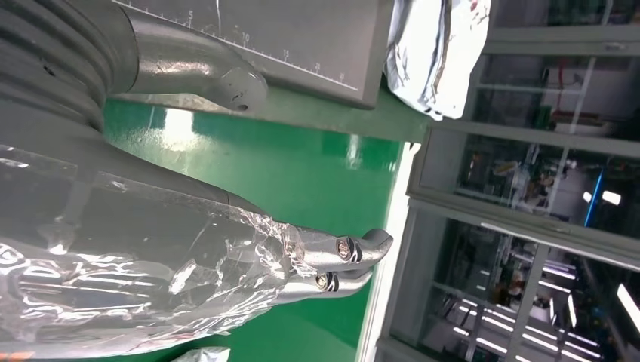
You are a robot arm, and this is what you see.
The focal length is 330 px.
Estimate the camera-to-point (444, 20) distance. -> 0.507 m
